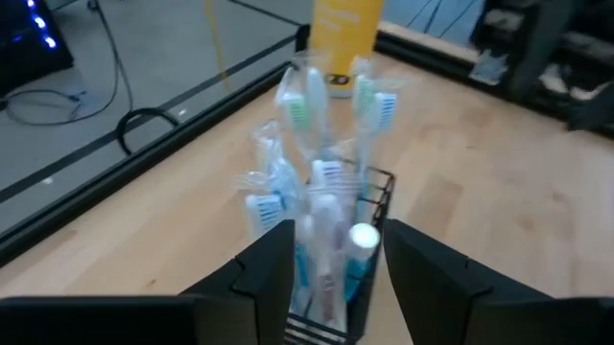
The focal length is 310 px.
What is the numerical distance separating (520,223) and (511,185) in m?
0.07

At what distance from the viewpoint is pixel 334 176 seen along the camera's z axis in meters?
0.16

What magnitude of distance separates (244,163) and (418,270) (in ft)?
1.17

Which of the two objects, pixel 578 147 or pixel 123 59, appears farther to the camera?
pixel 123 59

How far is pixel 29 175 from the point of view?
139.9 centimetres

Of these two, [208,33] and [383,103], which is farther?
[208,33]

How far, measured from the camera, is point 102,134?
162.2 centimetres

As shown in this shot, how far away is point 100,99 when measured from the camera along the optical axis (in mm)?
1819

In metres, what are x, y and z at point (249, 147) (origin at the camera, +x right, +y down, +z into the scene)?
(-0.084, -0.040, 0.438)

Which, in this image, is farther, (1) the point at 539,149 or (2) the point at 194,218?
(1) the point at 539,149

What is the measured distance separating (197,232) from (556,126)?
619 mm

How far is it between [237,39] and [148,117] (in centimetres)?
121.7

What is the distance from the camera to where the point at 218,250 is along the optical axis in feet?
1.07

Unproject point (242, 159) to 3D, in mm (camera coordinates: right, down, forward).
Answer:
(-91, -22, 420)

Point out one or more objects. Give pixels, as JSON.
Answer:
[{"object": "caddy", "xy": [337, 239]}]

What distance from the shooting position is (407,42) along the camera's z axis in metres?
0.69

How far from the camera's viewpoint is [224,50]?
2.33 metres

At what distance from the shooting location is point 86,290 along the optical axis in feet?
0.94
